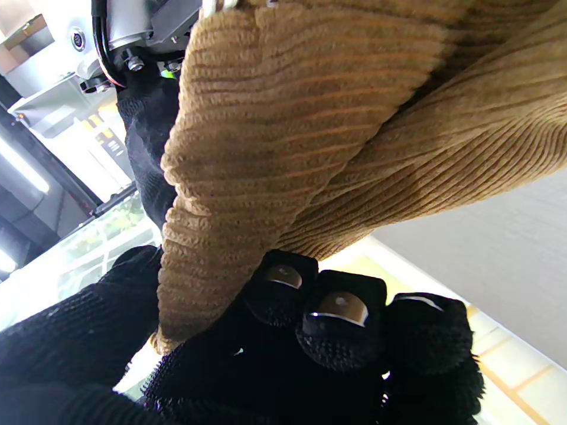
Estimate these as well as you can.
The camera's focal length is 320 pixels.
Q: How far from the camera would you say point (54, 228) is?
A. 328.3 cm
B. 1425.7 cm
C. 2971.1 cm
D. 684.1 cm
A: A. 328.3 cm
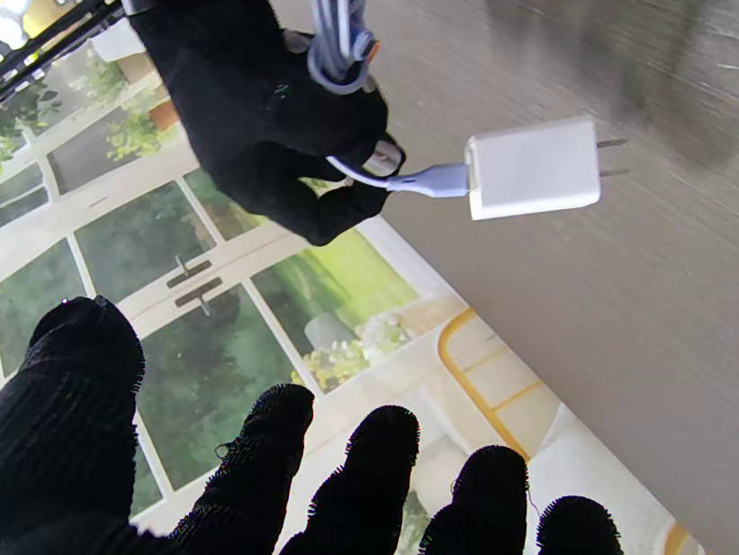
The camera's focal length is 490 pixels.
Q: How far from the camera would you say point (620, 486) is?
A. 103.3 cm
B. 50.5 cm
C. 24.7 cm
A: B. 50.5 cm
